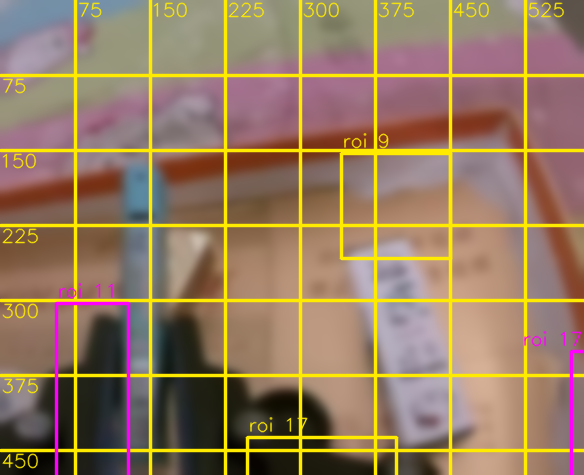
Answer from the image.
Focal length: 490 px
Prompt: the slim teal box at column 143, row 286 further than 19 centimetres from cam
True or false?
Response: False

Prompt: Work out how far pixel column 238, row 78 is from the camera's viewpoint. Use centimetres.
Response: 27.3 centimetres

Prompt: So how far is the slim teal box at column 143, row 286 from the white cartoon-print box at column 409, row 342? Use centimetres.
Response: 9.2 centimetres

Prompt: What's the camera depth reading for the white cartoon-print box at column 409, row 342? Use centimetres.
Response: 15.9 centimetres

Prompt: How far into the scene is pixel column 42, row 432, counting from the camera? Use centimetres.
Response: 7.0 centimetres

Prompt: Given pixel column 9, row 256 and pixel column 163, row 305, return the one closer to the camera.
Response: Pixel column 163, row 305

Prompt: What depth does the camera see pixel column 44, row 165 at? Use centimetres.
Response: 26.0 centimetres

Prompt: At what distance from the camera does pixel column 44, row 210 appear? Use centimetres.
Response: 21.5 centimetres

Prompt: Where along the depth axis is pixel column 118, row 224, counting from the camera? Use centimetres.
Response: 22.1 centimetres

